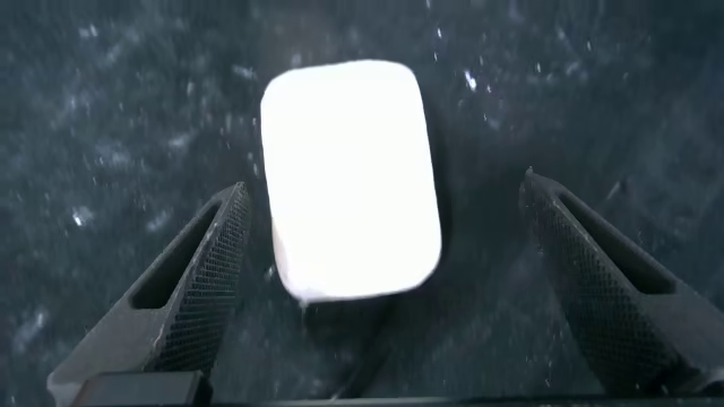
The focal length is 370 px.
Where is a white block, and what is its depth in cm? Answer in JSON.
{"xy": [348, 181], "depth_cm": 13.3}
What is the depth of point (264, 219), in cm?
14.9
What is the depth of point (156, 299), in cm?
7.5
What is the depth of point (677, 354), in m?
0.065
